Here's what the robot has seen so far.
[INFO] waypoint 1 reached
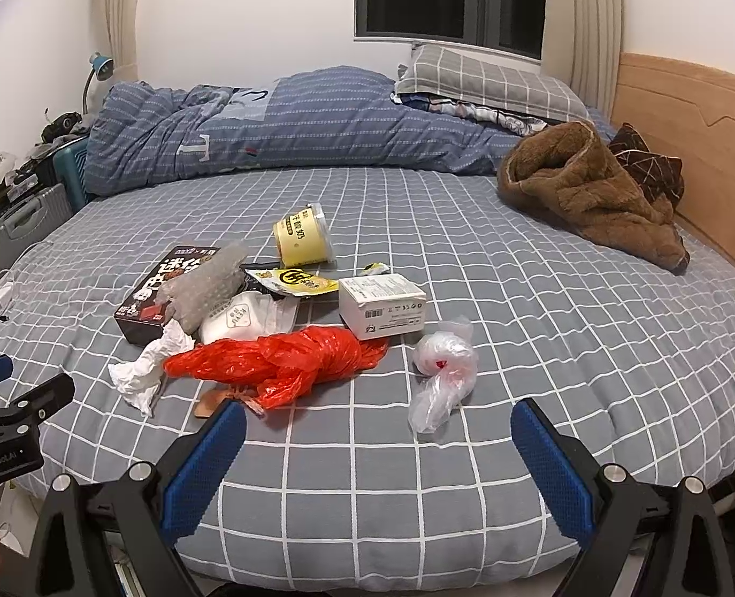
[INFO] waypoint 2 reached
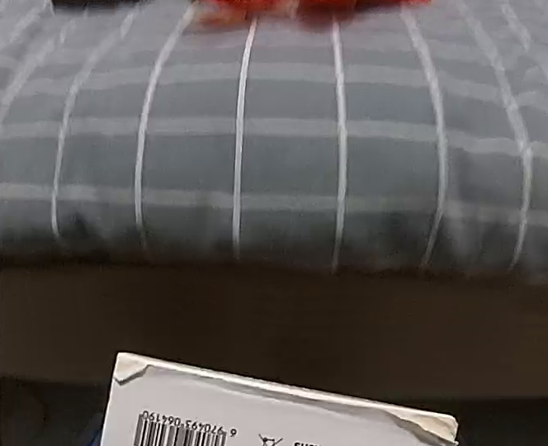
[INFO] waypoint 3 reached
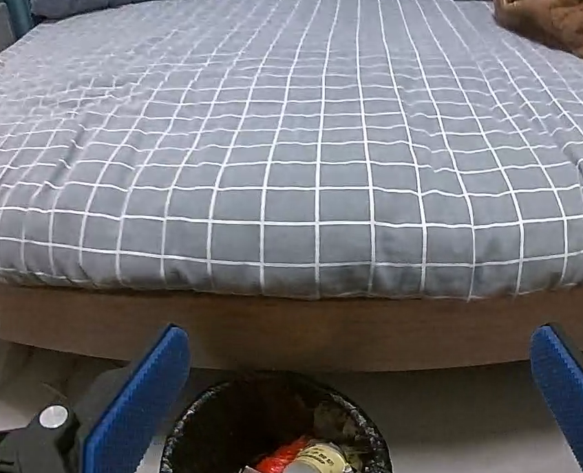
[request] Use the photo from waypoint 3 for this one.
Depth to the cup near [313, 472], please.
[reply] Looks like 0.518 m.
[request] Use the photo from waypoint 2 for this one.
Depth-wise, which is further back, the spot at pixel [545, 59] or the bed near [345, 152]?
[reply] Looks like the spot at pixel [545, 59].
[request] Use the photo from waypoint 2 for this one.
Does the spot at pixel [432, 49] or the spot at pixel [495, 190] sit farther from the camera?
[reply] That would be the spot at pixel [432, 49].
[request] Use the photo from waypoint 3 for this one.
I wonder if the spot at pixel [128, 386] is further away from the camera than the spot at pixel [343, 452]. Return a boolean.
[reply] false
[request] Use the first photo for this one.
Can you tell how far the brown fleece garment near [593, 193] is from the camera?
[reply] It's about 0.532 m away.
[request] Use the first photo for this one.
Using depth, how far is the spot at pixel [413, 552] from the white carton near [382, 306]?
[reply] They're about 0.210 m apart.
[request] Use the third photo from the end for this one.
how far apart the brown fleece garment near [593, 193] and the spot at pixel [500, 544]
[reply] My estimate is 0.644 m.
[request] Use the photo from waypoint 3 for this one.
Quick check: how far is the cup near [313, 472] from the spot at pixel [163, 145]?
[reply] roughly 0.465 m
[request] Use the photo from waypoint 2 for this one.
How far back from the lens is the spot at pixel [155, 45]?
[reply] Roughly 0.298 m from the viewpoint.
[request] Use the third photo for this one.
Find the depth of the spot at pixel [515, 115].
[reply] Roughly 0.479 m from the viewpoint.
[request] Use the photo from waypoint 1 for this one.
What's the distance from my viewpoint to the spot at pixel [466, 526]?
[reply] I'd say 0.189 m.
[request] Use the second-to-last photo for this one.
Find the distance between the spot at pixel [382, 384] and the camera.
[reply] I'd say 0.398 m.
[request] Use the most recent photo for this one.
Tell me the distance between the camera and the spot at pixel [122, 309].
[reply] Roughly 0.477 m.
